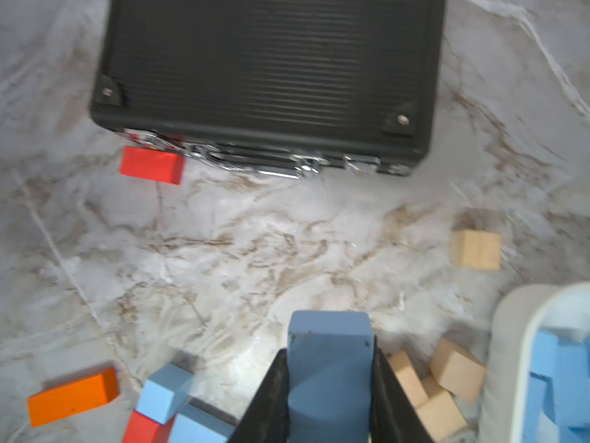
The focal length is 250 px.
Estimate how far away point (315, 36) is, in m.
0.200
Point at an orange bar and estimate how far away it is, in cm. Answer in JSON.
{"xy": [85, 394], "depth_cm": 25.0}
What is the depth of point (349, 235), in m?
0.248
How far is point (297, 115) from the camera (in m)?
0.197
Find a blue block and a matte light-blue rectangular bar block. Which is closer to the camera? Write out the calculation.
Blue block: at (166, 388), depth ≈ 22.7 cm
Matte light-blue rectangular bar block: at (331, 339), depth ≈ 8.0 cm
Depths: 8.0 < 22.7
Answer: matte light-blue rectangular bar block
